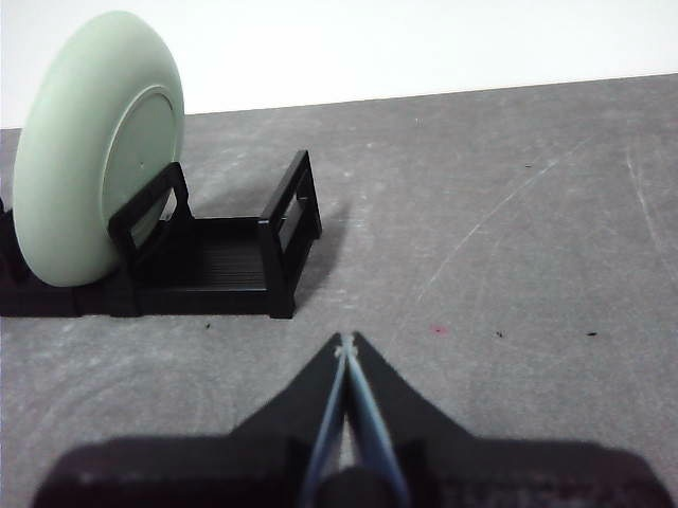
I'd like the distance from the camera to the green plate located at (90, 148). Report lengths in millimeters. 278 mm.
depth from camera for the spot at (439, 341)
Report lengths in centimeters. 29.7 cm.
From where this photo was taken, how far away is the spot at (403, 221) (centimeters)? 42.7 cm.
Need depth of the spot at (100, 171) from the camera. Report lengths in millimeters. 290 mm.
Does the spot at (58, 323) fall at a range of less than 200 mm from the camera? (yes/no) No.
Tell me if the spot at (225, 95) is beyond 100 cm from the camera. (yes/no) No.
